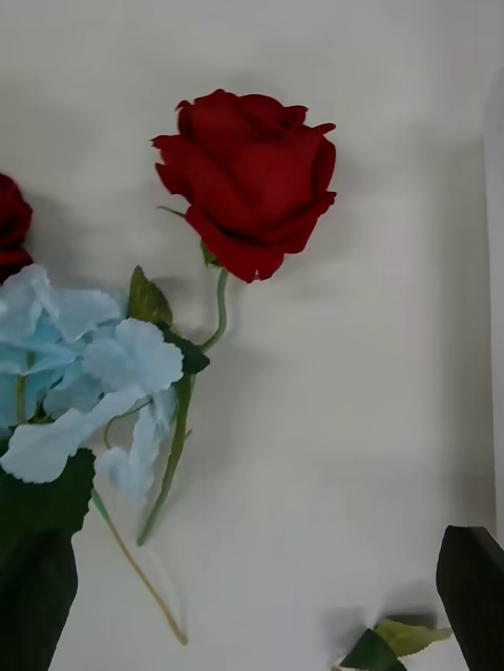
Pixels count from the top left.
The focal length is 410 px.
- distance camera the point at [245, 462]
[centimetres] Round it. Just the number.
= 29
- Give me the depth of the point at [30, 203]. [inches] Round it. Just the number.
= 10
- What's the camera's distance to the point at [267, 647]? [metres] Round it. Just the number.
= 0.34
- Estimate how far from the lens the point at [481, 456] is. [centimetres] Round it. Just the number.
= 27
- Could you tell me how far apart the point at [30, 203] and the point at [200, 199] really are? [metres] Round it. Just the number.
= 0.12
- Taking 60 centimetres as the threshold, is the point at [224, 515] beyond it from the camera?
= no
